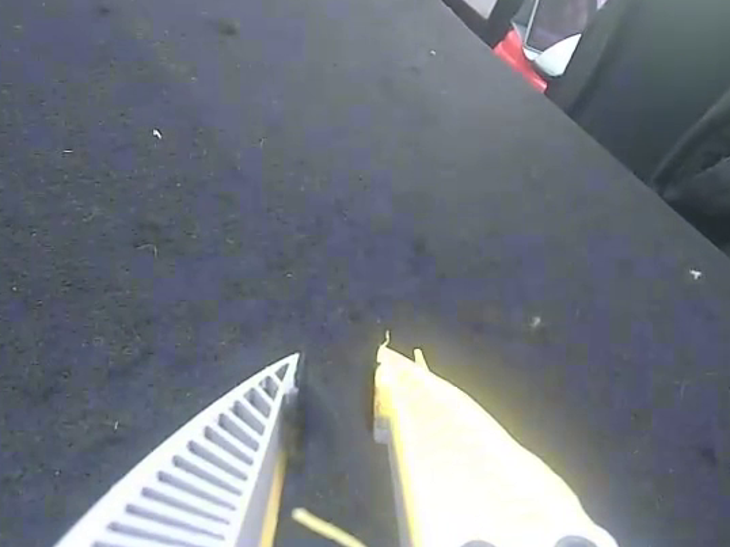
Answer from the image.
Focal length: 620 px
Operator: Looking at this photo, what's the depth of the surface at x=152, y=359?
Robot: 228 millimeters
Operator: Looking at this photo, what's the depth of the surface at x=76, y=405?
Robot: 209 millimeters
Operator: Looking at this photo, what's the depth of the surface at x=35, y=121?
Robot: 289 millimeters
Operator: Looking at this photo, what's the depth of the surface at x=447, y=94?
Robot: 440 millimeters
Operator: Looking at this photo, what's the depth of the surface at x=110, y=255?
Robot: 252 millimeters
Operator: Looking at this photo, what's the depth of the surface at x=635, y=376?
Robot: 310 millimeters
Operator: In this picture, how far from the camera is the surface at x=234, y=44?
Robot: 388 millimeters
